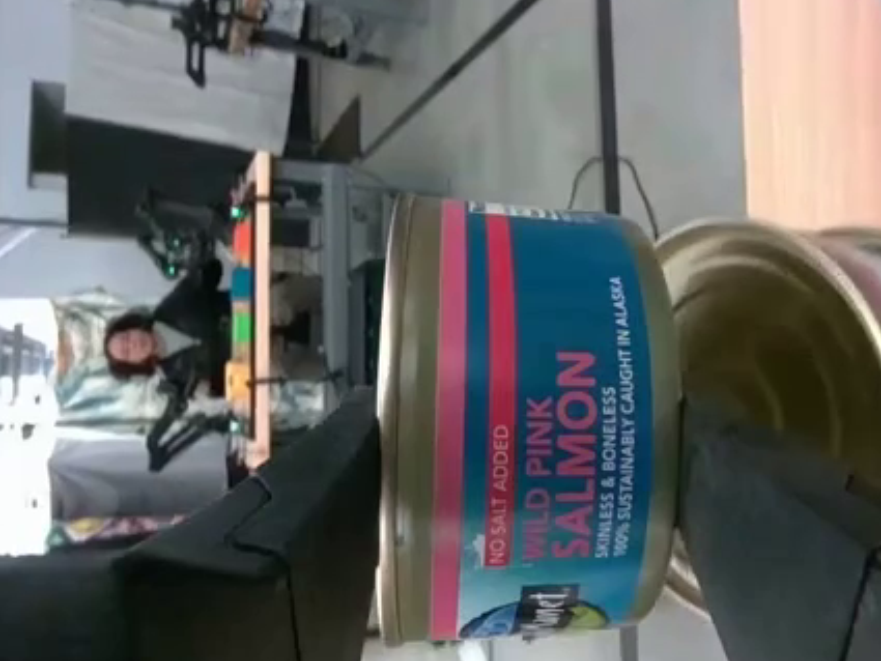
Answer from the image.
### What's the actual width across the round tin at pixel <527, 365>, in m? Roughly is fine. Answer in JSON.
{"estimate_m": 0.04}

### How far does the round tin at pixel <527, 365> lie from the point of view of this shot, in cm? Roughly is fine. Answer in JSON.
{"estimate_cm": 9}

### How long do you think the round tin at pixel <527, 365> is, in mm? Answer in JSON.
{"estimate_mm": 66}

